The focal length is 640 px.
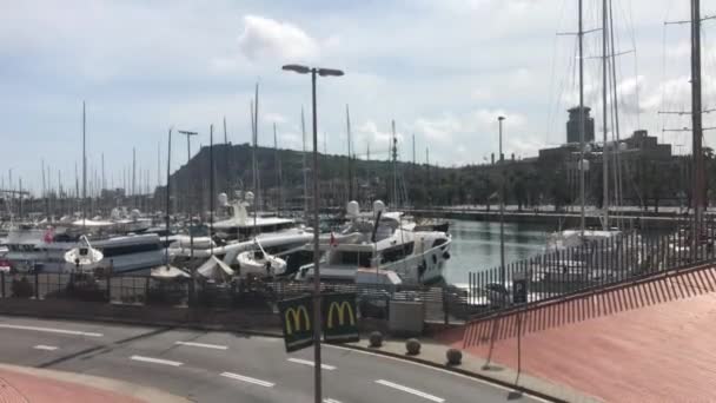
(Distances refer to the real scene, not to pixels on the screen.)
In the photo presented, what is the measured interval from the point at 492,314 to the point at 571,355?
182 inches

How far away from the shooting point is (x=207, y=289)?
28.7 metres

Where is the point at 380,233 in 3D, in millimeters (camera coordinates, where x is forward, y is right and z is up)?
(44531, 1600, -2257)

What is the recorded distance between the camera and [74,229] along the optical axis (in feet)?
192

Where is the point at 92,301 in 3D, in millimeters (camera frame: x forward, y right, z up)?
(30609, -12721, -4767)

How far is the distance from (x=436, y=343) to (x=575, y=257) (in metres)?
7.30

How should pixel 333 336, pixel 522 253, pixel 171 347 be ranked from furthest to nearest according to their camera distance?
pixel 522 253 → pixel 171 347 → pixel 333 336

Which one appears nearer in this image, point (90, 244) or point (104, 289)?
point (104, 289)

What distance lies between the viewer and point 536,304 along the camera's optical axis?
76.3 feet

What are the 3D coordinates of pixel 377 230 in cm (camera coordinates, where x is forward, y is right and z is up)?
(4478, 136, -202)

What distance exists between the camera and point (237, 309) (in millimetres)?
27797

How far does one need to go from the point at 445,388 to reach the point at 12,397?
38.4 feet

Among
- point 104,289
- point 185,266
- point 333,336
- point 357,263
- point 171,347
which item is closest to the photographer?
point 333,336

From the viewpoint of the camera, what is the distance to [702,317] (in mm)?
19859

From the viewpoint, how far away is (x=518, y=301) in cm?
2353

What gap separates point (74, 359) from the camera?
73.1 feet

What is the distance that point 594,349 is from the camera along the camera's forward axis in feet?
63.5

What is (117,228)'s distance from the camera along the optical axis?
66.3m

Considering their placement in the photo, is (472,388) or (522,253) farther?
(522,253)

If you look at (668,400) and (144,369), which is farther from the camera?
(144,369)

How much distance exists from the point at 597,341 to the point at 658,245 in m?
6.37

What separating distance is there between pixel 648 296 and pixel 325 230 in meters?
43.2

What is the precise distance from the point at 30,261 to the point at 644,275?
156ft
